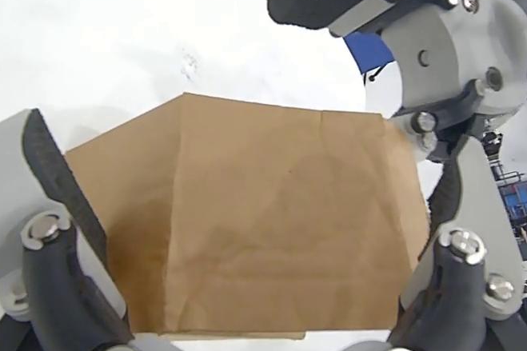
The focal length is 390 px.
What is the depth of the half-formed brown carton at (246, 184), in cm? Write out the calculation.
Physical span ~ 7.9 cm
Edge pixels: (244, 336), (248, 102)
Span in pixels = sqrt((248 - 244)**2 + (336 - 102)**2) = 234 px
Depth = focal length * physical span / span in pixels = 390 * 7.9 / 234 = 13.2 cm
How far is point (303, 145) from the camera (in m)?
0.145
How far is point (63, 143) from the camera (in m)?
0.182
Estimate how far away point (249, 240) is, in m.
0.119
